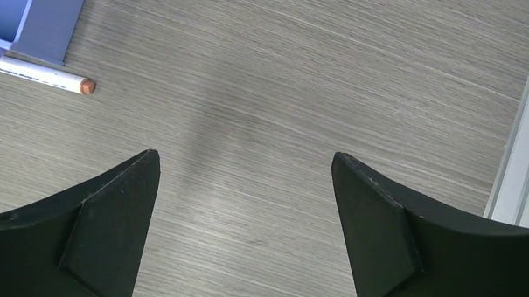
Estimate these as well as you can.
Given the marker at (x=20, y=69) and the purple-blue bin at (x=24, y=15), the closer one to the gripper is the purple-blue bin.
